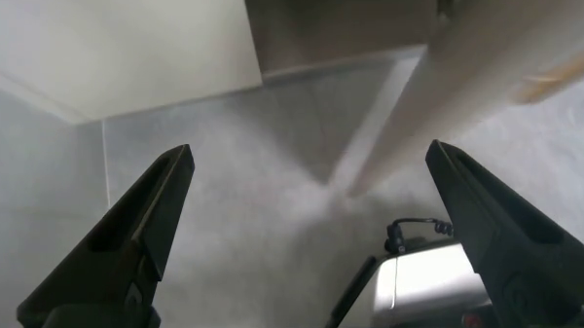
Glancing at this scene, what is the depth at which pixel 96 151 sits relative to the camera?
732mm

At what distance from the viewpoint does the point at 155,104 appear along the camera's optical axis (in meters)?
0.632

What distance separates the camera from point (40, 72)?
0.465 metres

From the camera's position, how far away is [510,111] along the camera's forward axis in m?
0.786

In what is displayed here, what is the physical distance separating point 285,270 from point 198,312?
220 millimetres

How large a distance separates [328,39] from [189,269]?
23.55 inches

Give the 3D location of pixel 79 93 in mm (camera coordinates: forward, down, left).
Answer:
(540, -122, 371)

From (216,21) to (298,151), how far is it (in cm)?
38.0

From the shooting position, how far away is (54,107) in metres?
0.563

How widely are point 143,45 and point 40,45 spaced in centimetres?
12.8

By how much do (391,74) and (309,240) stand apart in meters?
0.458

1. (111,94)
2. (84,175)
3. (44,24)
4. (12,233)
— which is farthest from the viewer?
(84,175)

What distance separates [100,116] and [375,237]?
2.113 feet

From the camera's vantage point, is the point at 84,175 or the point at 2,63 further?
the point at 84,175

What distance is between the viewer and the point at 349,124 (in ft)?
2.512

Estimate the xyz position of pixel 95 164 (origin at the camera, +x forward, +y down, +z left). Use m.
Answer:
(0.720, 0.002, 0.456)

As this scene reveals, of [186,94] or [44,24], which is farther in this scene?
[186,94]

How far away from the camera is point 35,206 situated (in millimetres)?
530

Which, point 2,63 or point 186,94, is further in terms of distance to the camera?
point 186,94

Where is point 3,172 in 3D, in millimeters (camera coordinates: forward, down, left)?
(480, 14, 452)

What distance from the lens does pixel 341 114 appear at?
76.9 centimetres

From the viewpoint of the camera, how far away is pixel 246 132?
2.533 ft

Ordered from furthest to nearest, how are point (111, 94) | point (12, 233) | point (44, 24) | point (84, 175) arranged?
point (84, 175) → point (111, 94) → point (12, 233) → point (44, 24)
